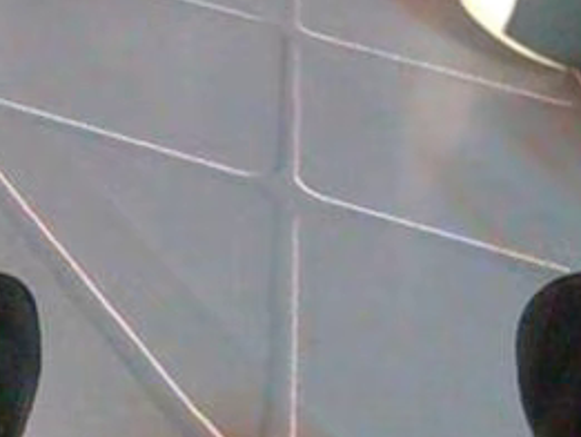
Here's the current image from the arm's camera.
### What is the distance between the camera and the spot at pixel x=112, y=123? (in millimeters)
236 millimeters

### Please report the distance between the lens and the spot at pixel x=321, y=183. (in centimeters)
23.8 centimeters

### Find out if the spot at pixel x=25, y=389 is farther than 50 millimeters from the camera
yes

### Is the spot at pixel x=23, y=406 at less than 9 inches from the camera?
yes

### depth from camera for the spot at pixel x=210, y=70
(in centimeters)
27.5 centimeters

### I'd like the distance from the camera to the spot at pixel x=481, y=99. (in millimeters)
311 millimeters

